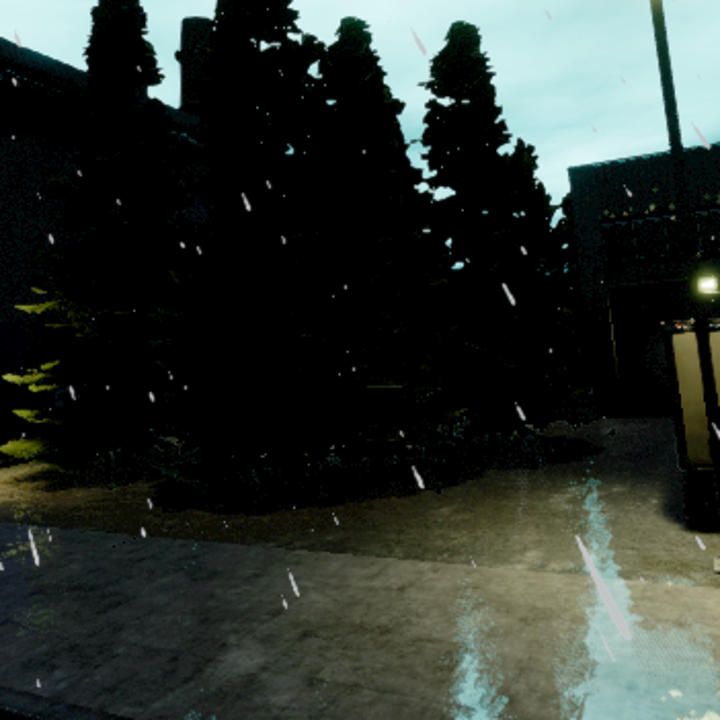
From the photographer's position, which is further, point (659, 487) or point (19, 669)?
point (659, 487)

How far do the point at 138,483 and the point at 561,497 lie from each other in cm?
1190

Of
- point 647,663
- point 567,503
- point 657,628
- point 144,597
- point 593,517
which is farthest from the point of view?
point 567,503

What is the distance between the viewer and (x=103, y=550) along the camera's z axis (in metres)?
13.0

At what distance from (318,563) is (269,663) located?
3302 mm

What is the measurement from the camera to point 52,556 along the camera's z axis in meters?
12.8

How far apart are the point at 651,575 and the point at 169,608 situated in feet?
22.9

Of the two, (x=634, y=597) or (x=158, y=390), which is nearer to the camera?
(x=634, y=597)

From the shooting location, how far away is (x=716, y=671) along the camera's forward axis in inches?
286

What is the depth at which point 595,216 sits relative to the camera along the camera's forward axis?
85.5ft

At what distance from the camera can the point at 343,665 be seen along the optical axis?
26.1 feet

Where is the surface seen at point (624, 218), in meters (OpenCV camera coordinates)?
(10.64, -5.84, 25.77)

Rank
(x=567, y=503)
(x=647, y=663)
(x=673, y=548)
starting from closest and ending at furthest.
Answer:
(x=647, y=663) < (x=673, y=548) < (x=567, y=503)

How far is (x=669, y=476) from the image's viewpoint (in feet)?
53.3

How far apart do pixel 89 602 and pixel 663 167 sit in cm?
2430

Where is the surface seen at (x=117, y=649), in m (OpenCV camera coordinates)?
(-2.96, 3.41, 8.79)

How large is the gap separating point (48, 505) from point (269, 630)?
11.2 m

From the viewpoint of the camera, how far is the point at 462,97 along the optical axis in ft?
67.9

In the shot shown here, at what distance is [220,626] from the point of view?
9.23 metres

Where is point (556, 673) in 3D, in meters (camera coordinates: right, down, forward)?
(2.03, 3.12, 7.46)

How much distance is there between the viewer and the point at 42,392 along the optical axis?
1044 inches

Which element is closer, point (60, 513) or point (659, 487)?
point (659, 487)

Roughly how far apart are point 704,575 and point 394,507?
21.5ft
